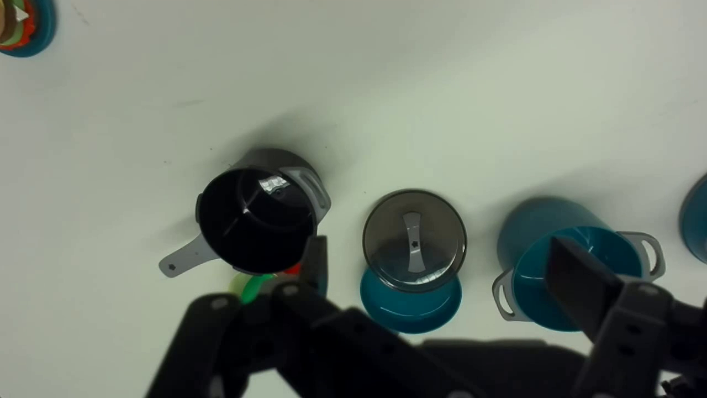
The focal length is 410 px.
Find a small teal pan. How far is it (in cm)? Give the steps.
Pixel: (411, 312)
Edge pixels: (361, 298), (458, 307)
Span in pixels = sqrt((458 - 361)^2 + (307 - 298)^2) = 97 px
Physical span ≈ 11.2 cm
Depth = focal length * physical span / span in pixels = 410 * 11.2 / 97 = 47.3 cm
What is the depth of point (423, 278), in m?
0.458
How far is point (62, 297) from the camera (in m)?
0.553
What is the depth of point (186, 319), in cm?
10.3
